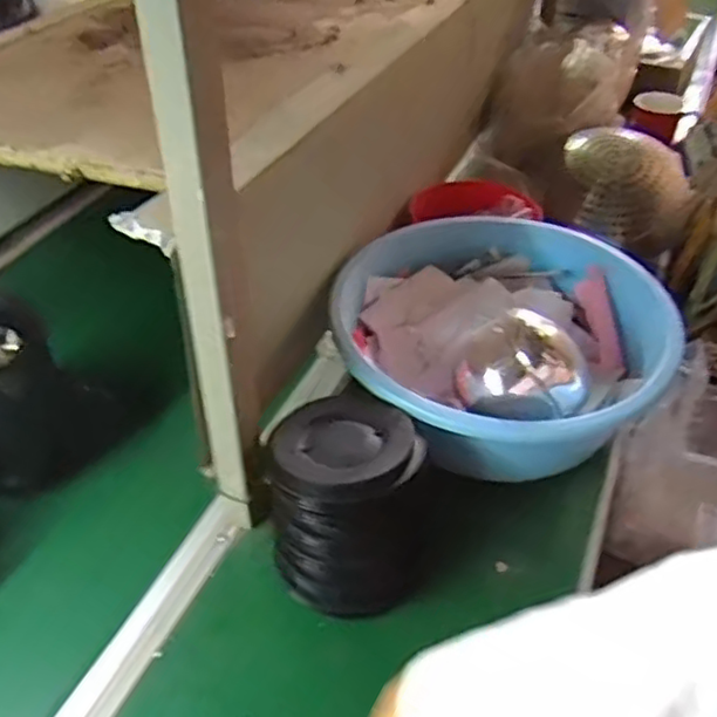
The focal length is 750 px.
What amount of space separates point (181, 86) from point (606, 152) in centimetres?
86.0

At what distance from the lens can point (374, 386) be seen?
730mm

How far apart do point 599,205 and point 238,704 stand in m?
0.854

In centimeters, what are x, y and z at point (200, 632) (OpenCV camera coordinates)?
(-14.1, 24.5, 67.1)

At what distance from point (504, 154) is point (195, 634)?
3.061 feet

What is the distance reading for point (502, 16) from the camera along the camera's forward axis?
1276 mm

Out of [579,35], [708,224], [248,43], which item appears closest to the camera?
[248,43]

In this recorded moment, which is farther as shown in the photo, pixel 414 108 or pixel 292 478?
pixel 414 108

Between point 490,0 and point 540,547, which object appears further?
point 490,0

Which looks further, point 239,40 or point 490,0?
point 490,0

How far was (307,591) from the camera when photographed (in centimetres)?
68.5

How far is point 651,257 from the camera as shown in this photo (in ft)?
3.741

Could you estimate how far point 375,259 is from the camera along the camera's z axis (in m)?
0.874

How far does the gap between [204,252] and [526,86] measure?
3.019ft

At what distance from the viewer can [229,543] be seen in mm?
743

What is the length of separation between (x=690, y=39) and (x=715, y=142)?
1.142 meters

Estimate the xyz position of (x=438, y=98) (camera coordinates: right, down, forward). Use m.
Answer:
(0.123, -0.399, 1.152)

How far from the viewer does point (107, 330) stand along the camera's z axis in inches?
46.26

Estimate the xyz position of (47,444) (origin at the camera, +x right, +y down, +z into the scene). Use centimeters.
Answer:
(-33.1, 9.2, 79.7)

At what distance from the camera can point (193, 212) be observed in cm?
52.4

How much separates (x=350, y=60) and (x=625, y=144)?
0.535 metres

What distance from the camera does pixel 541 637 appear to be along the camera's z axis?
0.977ft

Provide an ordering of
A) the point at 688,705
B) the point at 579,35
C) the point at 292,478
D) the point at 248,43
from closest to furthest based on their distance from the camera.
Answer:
the point at 688,705
the point at 292,478
the point at 248,43
the point at 579,35
